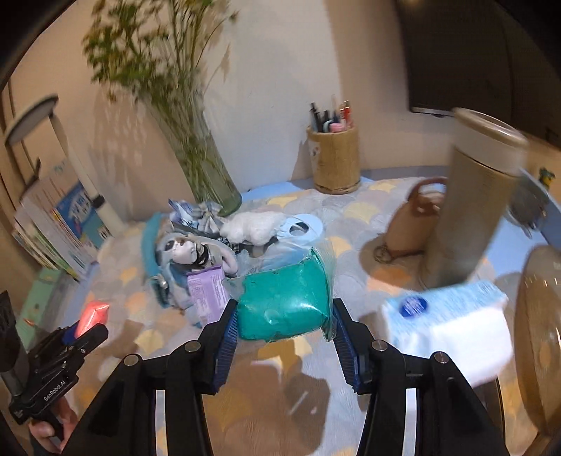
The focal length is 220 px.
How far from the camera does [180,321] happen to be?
0.264 meters

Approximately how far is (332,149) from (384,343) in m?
0.323

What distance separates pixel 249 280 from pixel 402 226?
20.8cm

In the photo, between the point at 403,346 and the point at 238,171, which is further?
the point at 238,171

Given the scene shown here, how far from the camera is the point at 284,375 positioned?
0.644ft

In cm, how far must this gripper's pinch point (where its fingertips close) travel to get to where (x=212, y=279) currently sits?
11.0

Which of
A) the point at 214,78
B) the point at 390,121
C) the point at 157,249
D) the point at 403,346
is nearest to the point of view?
the point at 403,346

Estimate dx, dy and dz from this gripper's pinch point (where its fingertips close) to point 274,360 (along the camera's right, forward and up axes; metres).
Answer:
(-0.010, 0.081, -0.084)

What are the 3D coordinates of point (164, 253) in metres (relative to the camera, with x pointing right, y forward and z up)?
(-0.144, 0.238, -0.007)

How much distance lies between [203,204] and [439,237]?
367mm

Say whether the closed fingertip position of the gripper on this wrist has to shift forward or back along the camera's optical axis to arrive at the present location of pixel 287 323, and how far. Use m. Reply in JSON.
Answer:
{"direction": "back", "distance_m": 0.027}

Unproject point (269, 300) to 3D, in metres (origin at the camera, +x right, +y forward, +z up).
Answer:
(-0.007, 0.106, -0.027)

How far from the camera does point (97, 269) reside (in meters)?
0.376

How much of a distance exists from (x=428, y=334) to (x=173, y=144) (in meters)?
0.448

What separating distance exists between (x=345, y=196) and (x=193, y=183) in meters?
0.289

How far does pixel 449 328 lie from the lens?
0.134 meters

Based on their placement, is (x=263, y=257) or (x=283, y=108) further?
(x=283, y=108)

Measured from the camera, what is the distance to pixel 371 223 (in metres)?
0.313

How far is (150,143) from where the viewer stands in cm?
37.7

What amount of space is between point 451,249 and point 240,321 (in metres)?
0.201

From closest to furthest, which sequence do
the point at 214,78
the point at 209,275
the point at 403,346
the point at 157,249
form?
the point at 403,346, the point at 209,275, the point at 157,249, the point at 214,78

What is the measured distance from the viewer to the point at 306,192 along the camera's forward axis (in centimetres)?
40.4

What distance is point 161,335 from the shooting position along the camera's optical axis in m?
0.253

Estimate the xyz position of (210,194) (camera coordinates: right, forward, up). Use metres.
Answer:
(-0.142, 0.406, 0.104)

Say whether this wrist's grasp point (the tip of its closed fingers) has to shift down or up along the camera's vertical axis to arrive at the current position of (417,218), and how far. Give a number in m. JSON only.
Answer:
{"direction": "up", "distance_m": 0.071}

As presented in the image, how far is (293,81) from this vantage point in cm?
30.9

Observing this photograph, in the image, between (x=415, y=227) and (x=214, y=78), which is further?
(x=214, y=78)
